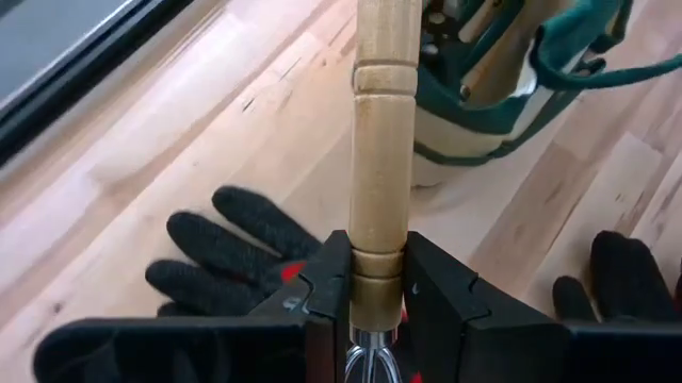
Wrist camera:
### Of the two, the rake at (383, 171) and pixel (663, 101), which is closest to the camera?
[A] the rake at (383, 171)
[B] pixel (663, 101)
[A]

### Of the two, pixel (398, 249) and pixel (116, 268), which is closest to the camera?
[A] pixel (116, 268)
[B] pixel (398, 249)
[B]

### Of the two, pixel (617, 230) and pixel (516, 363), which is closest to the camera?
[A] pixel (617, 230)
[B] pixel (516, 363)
[B]

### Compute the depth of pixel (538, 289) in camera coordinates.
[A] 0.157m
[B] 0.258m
[B]

